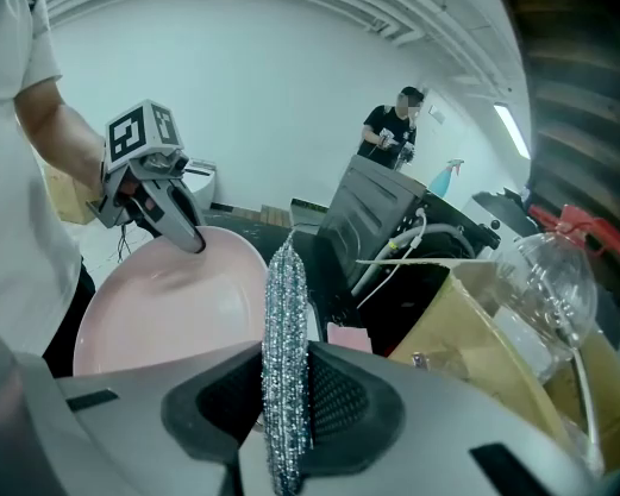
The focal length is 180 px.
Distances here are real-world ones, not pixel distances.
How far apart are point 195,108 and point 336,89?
1.453 m

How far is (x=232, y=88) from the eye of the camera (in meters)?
1.339

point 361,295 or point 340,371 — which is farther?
point 361,295

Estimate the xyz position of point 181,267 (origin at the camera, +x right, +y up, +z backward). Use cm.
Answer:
(-16.5, -2.4, -19.7)

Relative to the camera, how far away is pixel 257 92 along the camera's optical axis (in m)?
1.415

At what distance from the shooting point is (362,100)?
5.291 feet

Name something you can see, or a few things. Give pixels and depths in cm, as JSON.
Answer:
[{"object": "plate", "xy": [164, 306], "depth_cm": 17.1}, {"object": "scrubber", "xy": [287, 337], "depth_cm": 8.2}]

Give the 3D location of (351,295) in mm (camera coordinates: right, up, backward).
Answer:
(107, -121, -449)

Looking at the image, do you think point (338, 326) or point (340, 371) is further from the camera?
point (338, 326)

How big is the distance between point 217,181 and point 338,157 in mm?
1416

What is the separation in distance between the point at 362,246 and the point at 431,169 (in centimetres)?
230.6

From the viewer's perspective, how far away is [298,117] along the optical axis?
1.634 m

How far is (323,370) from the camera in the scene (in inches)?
3.05

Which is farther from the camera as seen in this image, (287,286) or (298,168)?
(298,168)

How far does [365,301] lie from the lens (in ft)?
2.056

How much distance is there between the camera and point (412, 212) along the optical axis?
0.494 meters

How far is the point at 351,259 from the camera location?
0.697 meters

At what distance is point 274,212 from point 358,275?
1.616 m
